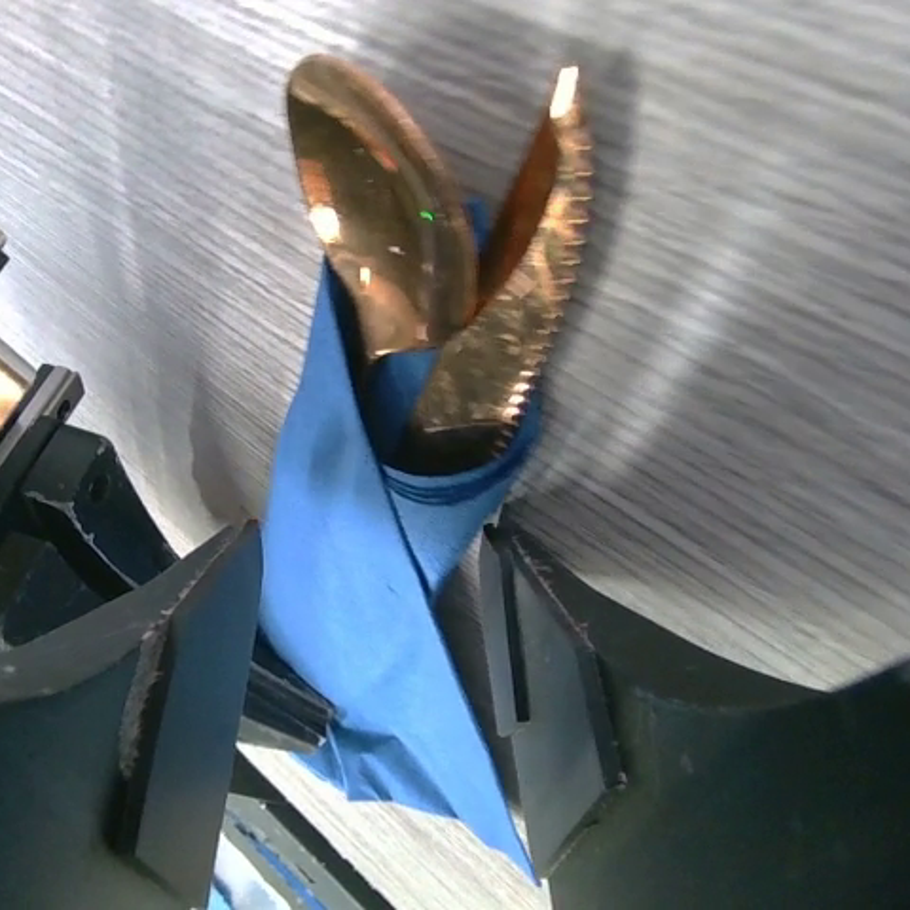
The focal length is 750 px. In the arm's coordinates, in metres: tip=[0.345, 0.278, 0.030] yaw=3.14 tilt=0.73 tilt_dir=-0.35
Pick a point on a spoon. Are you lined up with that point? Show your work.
Spoon: at (385, 209)
Where the gripper would land if lowered vertically: (382, 534)
Error right in the picture: about 0.001 m
Error up in the picture: about 0.067 m
Picture right, in the arm's axes = (cos(yaw), sin(yaw)) = (cos(3.14), sin(3.14)) = (-1.000, 0.002)
Picture up, in the arm's axes = (-sin(yaw), cos(yaw)) = (-0.002, -1.000)
Move = error right * picture right + error up * picture up = 0.001 * (-1.000, 0.002) + 0.067 * (-0.002, -1.000) = (-0.001, -0.067) m
Goal = tip + move = (0.345, 0.278) + (-0.001, -0.067) = (0.344, 0.211) m
Length of the move = sqrt((-0.001)^2 + (-0.067)^2) = 0.067 m
Lined up (within 0.02 m)? 0.067 >= 0.02, so no
